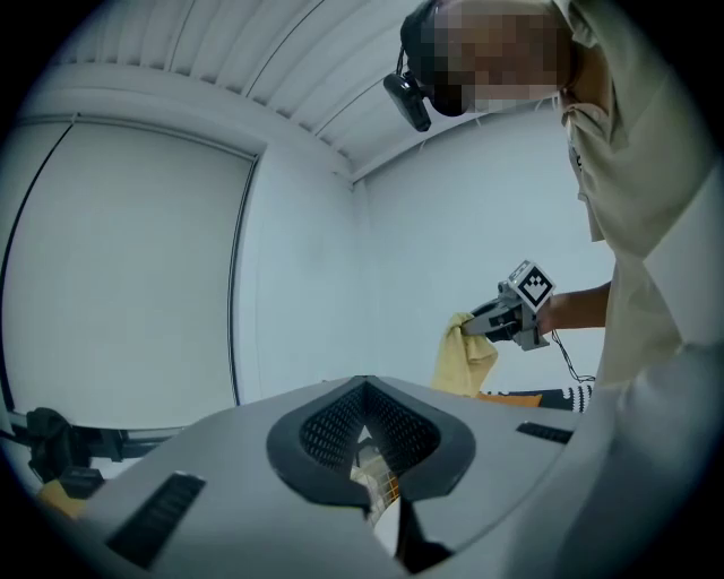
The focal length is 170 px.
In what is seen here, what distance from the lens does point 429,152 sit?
1191 mm

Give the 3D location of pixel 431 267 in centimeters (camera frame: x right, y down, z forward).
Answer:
(51.3, -15.8, 119.5)

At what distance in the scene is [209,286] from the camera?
0.83m

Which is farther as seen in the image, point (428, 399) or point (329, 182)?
point (329, 182)

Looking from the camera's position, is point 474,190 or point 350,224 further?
point 350,224

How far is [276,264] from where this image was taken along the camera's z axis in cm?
107.4

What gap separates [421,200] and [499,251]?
0.71 meters

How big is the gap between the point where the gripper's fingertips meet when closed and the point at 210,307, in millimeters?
1157

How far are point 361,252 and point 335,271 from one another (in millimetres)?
331

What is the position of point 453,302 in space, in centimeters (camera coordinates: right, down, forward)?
(62.8, 9.3, 109.0)

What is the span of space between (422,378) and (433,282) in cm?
73.9

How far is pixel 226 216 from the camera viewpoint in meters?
0.92

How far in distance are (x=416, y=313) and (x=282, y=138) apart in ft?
6.13

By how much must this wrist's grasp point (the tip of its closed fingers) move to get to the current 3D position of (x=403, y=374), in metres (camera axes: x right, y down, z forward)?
(0.331, 0.648, 1.175)

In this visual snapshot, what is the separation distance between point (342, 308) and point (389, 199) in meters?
1.06

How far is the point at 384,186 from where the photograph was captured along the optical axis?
4.813ft

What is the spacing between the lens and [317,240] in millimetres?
1330

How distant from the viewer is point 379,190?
4.922 ft

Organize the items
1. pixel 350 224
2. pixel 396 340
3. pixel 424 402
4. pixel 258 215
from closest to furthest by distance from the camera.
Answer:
pixel 424 402, pixel 258 215, pixel 396 340, pixel 350 224

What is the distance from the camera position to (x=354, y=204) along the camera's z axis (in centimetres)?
165.2

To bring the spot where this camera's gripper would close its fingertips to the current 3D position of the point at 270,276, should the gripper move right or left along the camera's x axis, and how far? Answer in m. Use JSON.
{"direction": "left", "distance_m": 0.602}

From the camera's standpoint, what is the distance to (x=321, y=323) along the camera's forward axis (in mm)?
1278

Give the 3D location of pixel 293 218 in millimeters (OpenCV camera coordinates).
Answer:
(-515, -533, 1191)

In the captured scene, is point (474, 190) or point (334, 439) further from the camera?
point (474, 190)

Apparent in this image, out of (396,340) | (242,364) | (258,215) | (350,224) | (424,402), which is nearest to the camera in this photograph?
(424,402)

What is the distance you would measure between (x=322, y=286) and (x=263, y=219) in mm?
656

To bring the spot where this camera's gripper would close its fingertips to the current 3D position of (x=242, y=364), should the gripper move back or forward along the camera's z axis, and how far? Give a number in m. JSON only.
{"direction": "forward", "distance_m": 0.730}
